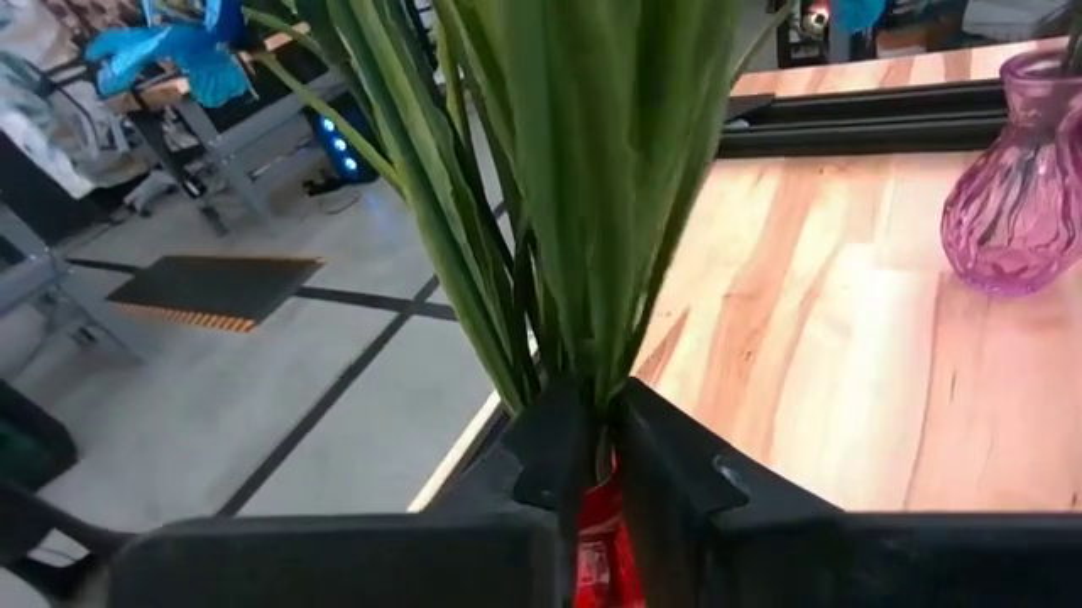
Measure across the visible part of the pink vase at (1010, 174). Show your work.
Physical size ≈ 11.3 cm
Endpoints: (1010, 59), (1010, 294)
Apparent size = 294 - 59 = 235 px
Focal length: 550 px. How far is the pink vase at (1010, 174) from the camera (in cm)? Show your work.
Depth = focal length · physical size / apparent size = 550 · 11.3 / 235 = 26.4 cm
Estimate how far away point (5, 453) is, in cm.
181.9
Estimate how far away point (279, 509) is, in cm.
144.9
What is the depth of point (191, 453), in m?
1.75
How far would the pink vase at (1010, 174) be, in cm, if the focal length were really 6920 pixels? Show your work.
Depth = focal length · physical size / apparent size = 6920 · 11.3 / 235 = 332.7 cm
